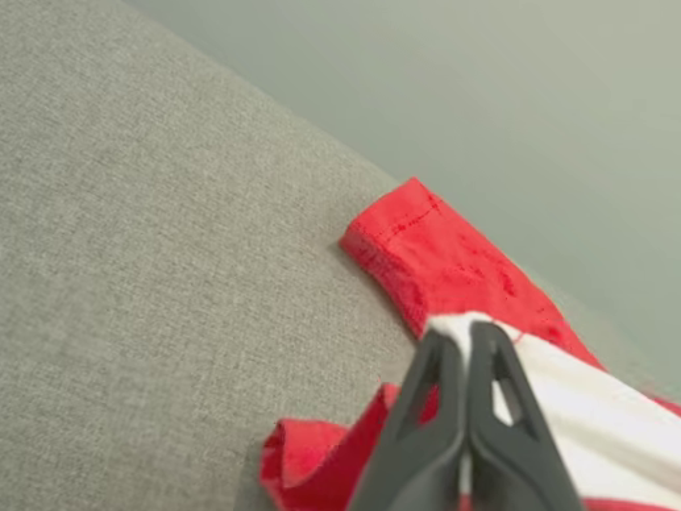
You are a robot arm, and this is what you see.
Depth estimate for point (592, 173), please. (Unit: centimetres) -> The camera depth at point (592, 173) is 65.8 cm.
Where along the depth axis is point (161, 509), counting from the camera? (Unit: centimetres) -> The range from the camera to point (161, 509) is 17.4 cm.
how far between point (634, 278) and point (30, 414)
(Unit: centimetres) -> Measured in 3D, the distance from point (634, 278) to point (30, 414) is 72.1 cm.
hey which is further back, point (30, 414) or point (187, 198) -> Ranking point (30, 414) and point (187, 198) by depth, the farther comes out as point (187, 198).
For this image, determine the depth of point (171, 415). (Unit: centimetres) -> Point (171, 415) is at a depth of 19.2 cm.
